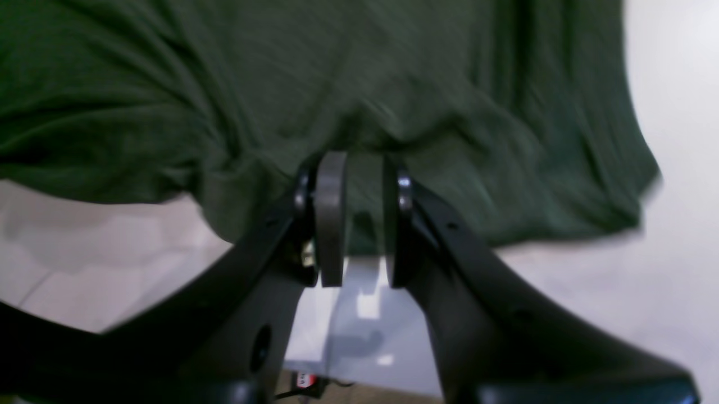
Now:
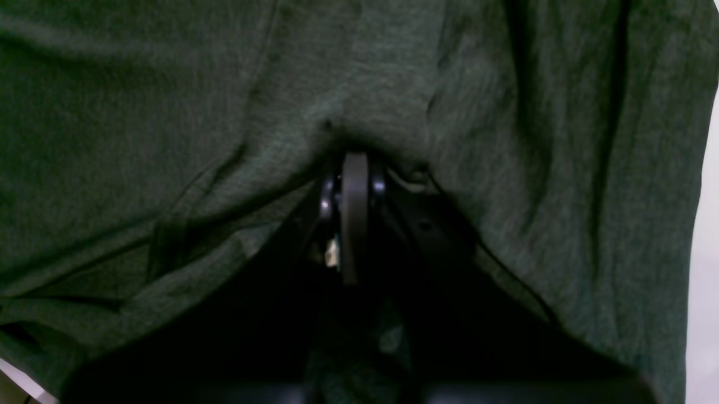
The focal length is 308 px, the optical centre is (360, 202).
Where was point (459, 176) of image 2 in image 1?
[459, 90]
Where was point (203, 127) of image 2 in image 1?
[303, 78]
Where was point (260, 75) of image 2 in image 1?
[340, 45]
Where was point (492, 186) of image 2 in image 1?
[478, 94]
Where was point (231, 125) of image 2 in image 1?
[321, 75]
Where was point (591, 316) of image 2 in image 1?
[546, 166]
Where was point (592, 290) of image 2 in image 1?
[544, 151]
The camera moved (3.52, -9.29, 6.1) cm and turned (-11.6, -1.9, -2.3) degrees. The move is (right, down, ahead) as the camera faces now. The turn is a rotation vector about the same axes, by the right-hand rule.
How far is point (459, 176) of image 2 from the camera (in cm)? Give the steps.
Same point in image 1: (459, 90)
Lens distortion: small
Without the rotation = (459, 90) rotated by (11.6, 1.9, 2.3) degrees = (488, 16)
Disparity in y = 16 - 176 = -160 px
Pixels from centre = 16 - 202 = -186 px
Depth = (focal length * move down - pixels from centre * move ahead) / disparity = (308 * (-9.29) - (-186) * 6.1) / (-160) = (-2861.32 - (-1134.6)) / (-160) = -1726.72 / (-160) = 10.8 cm
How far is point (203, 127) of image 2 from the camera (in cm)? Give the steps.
Same point in image 1: (303, 78)
Lens distortion: small
Without the rotation = (303, 78) rotated by (11.6, 1.9, 2.3) degrees = (315, -3)
Disparity in y = -3 - 127 = -130 px
Pixels from centre = -3 - 202 = -205 px
Depth = (focal length * move down - pixels from centre * move ahead) / disparity = (308 * (-9.29) - (-205) * 6.1) / (-130) = (-2861.32 - (-1250.5)) / (-130) = -1610.82 / (-130) = 12.4 cm
